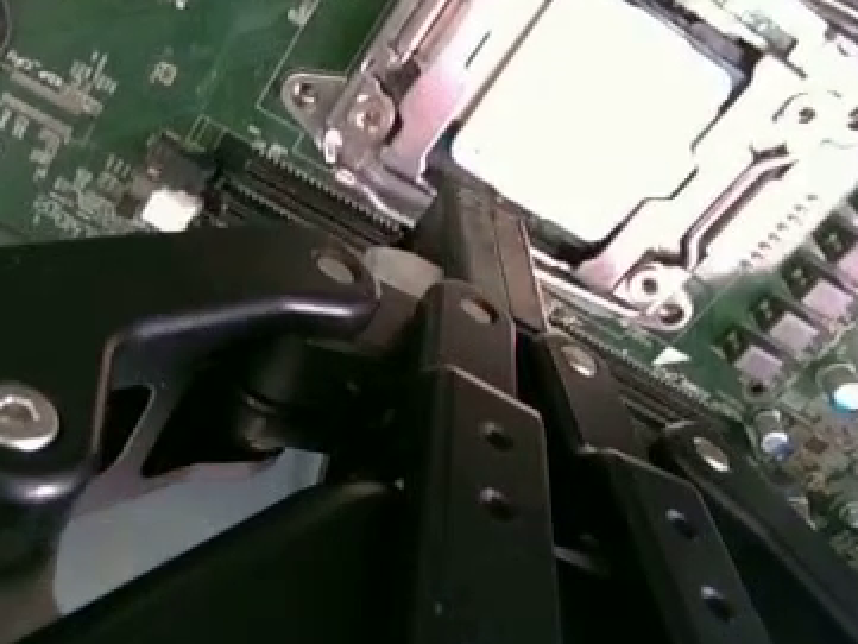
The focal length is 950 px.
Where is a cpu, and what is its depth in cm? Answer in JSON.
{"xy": [602, 105], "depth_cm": 17.7}
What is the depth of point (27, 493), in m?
0.068
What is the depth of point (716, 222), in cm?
19.3
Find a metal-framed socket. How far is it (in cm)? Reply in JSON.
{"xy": [355, 100], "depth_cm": 18.1}
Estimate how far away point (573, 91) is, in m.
0.176
